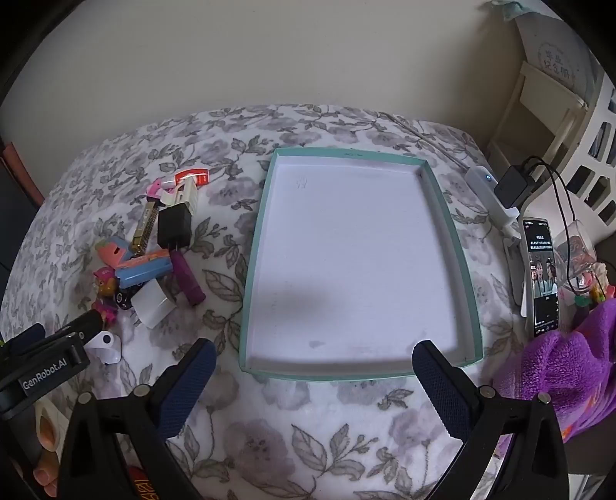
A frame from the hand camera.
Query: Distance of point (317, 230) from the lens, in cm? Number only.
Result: 27.7
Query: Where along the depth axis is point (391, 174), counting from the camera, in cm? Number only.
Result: 32.8
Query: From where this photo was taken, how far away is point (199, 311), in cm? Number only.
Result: 23.3
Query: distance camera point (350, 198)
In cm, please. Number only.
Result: 30.2
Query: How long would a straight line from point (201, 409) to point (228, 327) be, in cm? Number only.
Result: 9.1
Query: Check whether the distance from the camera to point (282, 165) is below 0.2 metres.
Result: no
